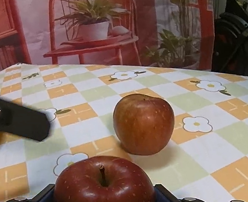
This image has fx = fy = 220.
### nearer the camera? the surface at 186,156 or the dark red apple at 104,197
the dark red apple at 104,197

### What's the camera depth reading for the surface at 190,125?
27.2 cm

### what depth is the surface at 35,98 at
39.7 cm

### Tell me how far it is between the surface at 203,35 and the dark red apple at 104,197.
127.5 cm

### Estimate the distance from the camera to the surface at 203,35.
119.3 cm

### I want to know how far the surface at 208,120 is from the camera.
27.7 cm

